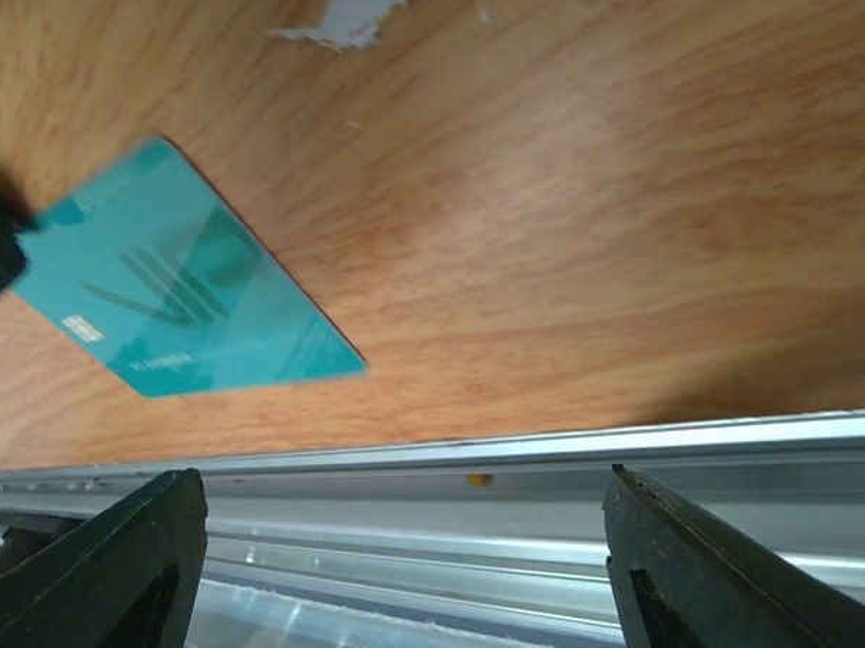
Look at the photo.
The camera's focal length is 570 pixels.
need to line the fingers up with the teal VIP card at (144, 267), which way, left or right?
left
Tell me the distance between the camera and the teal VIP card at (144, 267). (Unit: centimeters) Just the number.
10.8
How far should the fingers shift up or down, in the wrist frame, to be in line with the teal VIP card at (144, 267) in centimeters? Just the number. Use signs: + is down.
-3.0
